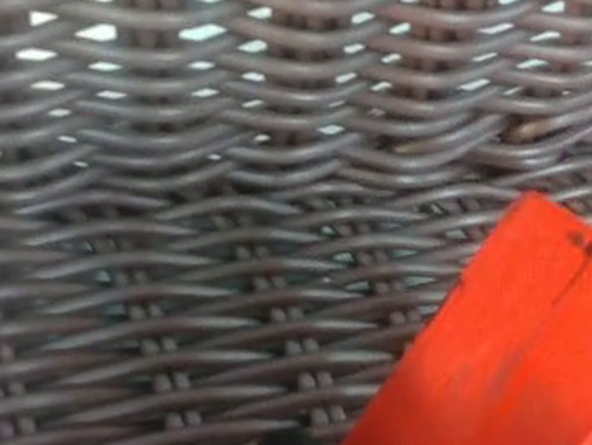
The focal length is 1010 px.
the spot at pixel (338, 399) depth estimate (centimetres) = 15.6
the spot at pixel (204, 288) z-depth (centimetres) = 15.6
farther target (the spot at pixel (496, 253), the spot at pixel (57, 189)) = spot at pixel (57, 189)
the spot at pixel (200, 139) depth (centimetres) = 15.8
